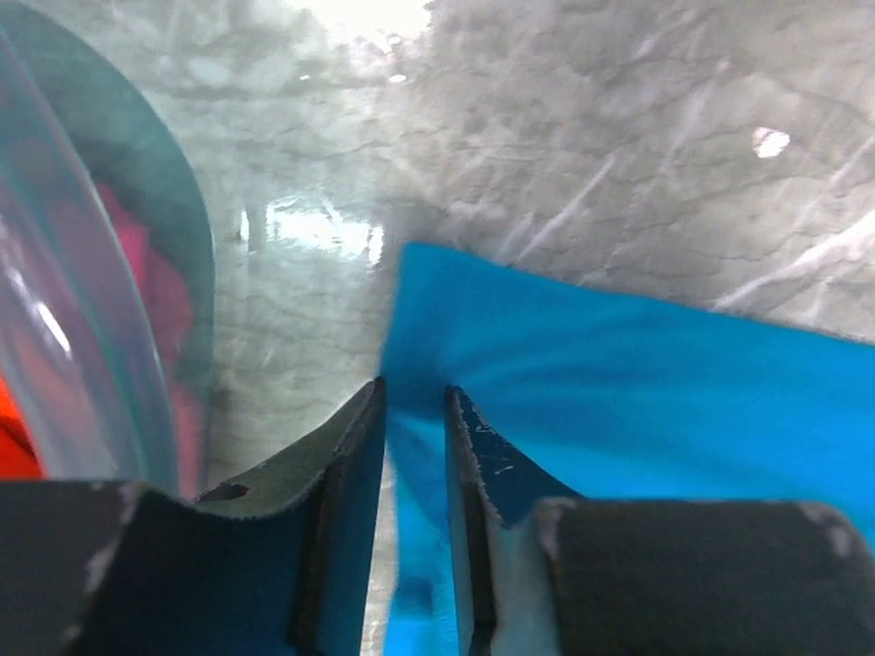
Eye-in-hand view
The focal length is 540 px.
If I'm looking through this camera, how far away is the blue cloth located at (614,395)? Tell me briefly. 5.9 in.
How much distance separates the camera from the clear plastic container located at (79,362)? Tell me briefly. That's 5.2 in.
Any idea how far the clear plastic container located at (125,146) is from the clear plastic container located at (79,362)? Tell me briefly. Somewhere around 2.1 in.
